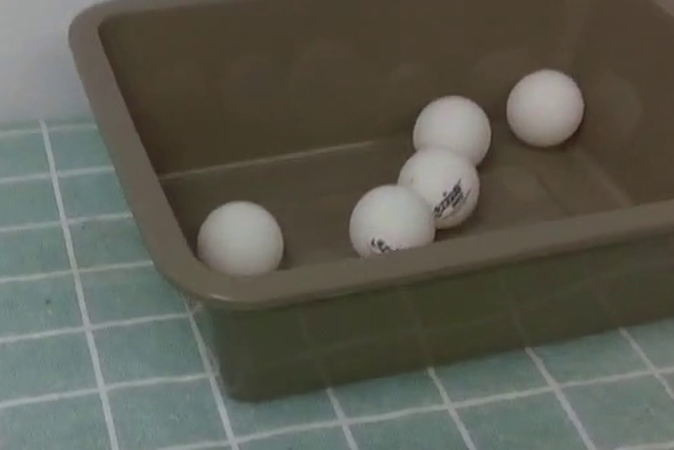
Check whether the table tennis ball located at x=545, y=101 measures more than 0.02 metres from side to side.
yes

Depth estimate for the table tennis ball located at x=545, y=101, please.
0.630 metres

